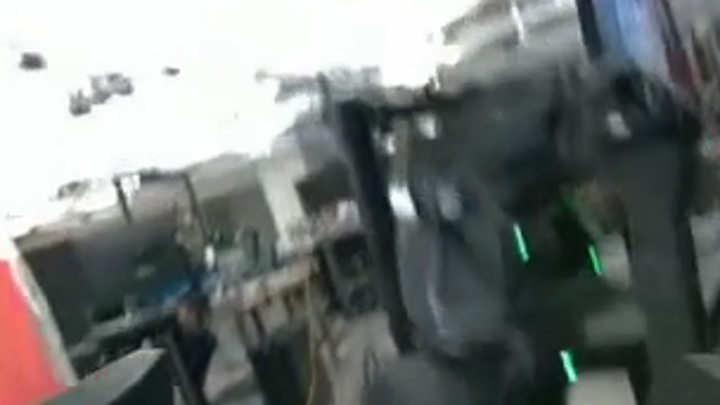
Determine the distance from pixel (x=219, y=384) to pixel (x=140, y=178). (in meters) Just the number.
1.47
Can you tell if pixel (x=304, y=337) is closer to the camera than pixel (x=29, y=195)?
yes
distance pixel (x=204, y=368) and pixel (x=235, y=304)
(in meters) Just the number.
0.44
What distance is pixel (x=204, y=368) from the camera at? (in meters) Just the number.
4.61
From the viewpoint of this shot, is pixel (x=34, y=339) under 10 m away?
yes
